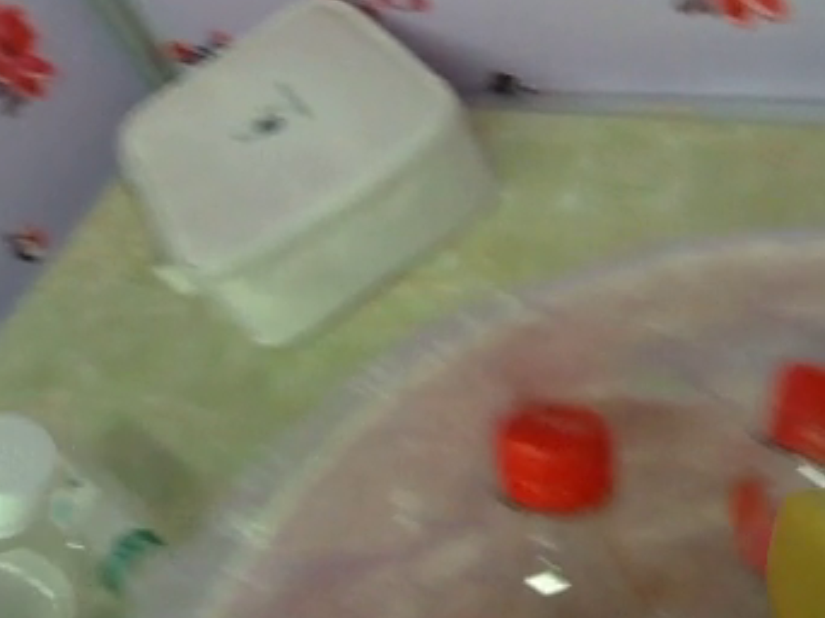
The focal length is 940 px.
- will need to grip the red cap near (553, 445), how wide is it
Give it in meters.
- about 0.028 meters
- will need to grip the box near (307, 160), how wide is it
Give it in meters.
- about 0.230 meters
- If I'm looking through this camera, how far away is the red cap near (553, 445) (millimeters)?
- about 237 millimeters
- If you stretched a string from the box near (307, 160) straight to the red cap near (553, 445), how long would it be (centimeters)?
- about 44.1 centimeters
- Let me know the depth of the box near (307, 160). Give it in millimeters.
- about 663 millimeters
